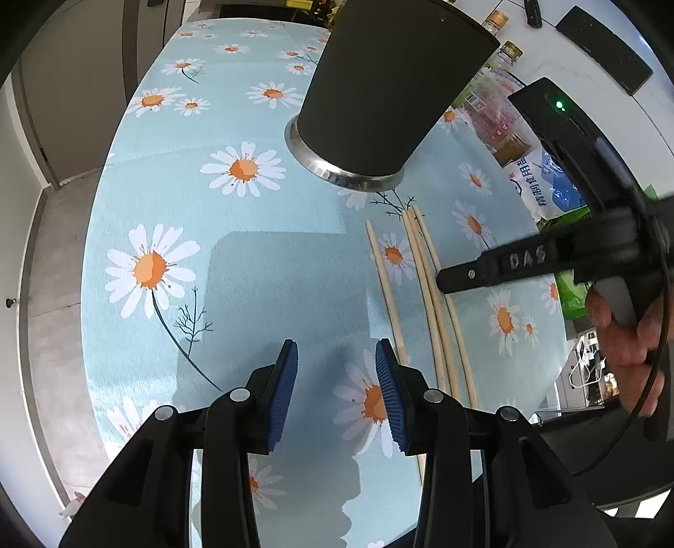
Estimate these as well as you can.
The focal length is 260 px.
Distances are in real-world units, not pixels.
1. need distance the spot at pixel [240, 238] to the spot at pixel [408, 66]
roughly 149 millimetres
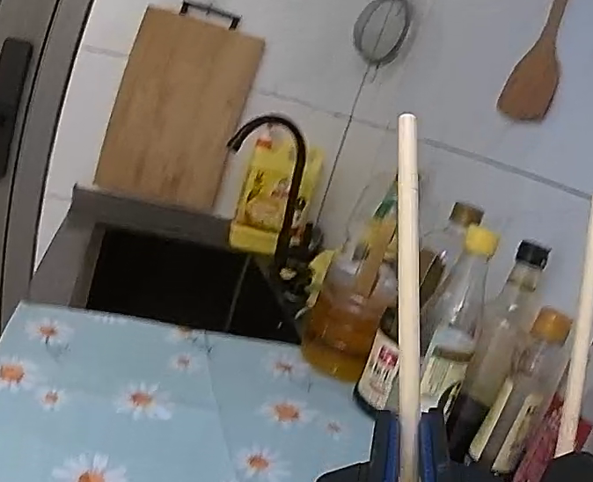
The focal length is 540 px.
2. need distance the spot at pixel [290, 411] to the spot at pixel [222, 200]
roughly 655 millimetres
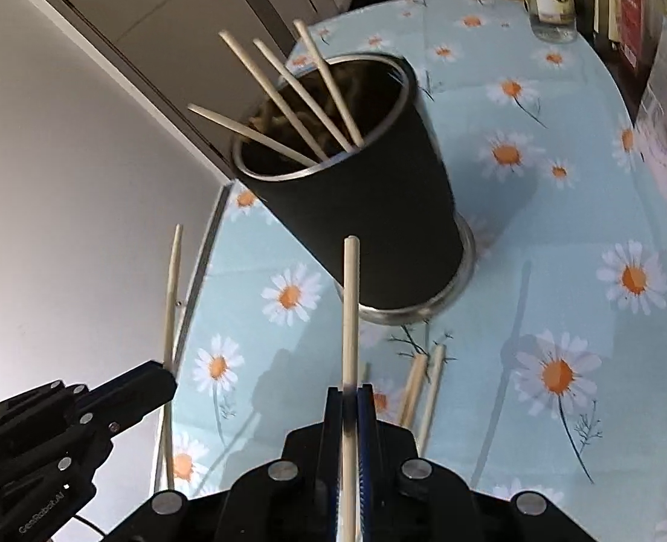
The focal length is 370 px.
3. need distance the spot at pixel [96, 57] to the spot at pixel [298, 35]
roughly 886 millimetres
